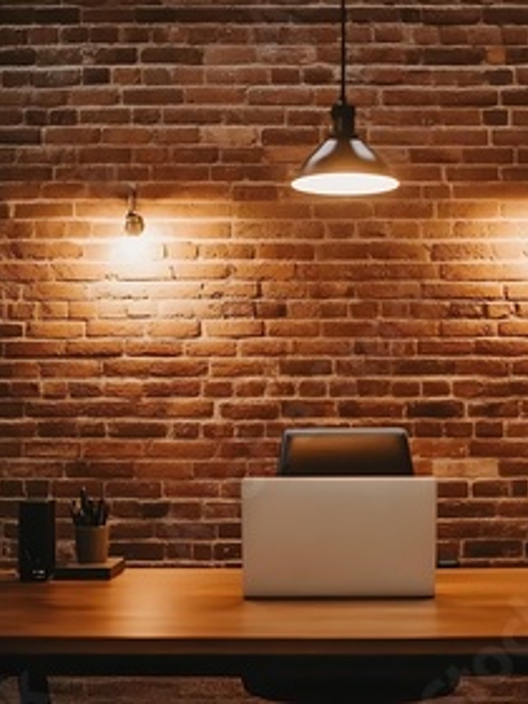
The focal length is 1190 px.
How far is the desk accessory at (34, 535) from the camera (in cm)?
316.2
